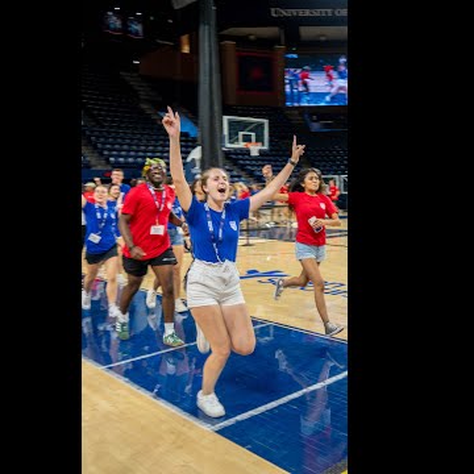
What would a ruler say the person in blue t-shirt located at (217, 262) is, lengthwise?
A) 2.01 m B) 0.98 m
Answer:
A
